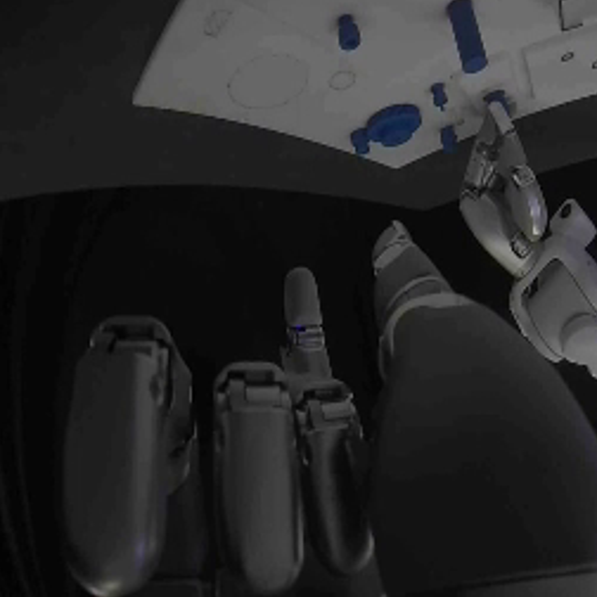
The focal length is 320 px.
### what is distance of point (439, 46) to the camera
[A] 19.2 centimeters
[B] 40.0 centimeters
[A] 19.2 centimeters

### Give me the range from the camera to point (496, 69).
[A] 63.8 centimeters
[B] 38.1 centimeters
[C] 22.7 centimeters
[C] 22.7 centimeters

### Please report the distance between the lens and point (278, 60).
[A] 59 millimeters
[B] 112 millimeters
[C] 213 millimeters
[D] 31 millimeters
[C] 213 millimeters

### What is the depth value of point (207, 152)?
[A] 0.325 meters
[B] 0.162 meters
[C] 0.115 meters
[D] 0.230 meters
[A] 0.325 meters

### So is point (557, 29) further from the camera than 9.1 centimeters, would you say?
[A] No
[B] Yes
[B] Yes

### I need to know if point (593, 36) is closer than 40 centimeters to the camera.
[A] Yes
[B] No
[A] Yes

